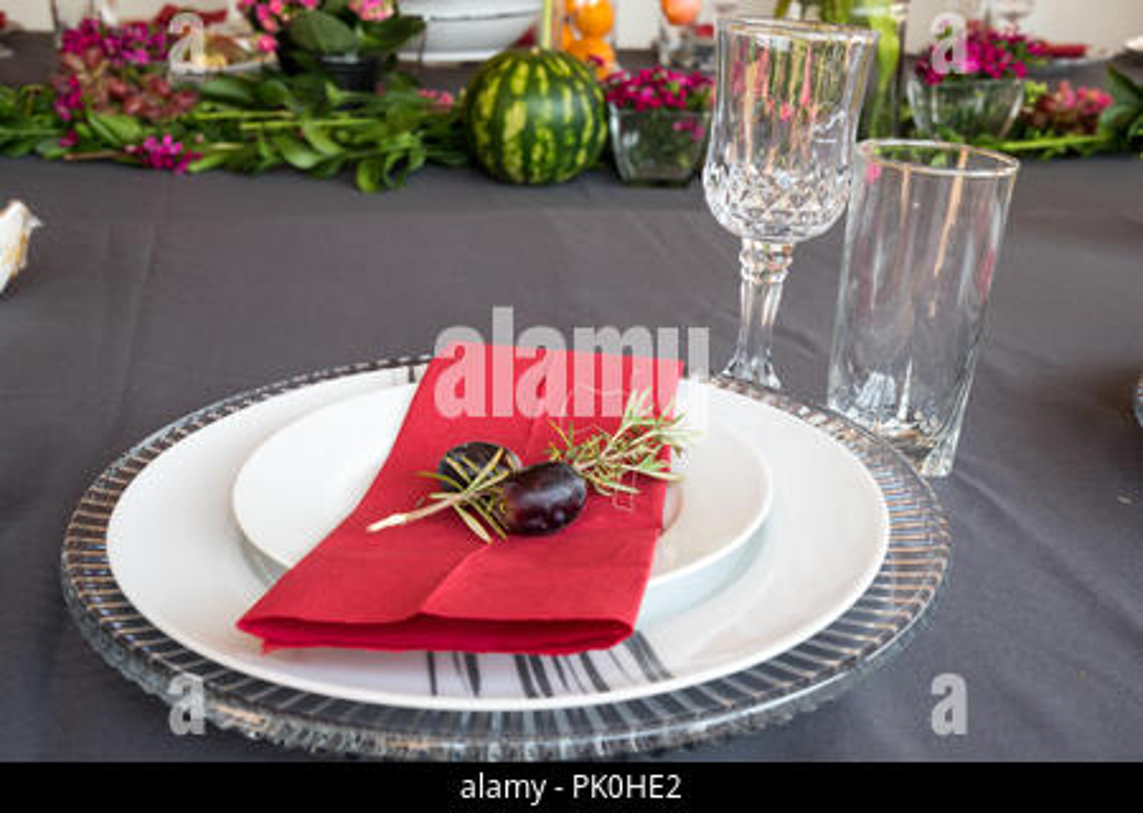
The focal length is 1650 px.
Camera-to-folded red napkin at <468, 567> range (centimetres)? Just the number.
58.8
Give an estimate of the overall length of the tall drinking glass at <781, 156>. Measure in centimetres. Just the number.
18.0
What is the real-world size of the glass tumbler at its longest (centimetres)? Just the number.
14.3
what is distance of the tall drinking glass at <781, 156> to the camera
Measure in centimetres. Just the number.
82.9
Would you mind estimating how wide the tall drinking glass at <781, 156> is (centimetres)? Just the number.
6.9
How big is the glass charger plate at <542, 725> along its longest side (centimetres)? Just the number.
27.7
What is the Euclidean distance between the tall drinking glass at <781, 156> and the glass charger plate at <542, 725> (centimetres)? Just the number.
39.3
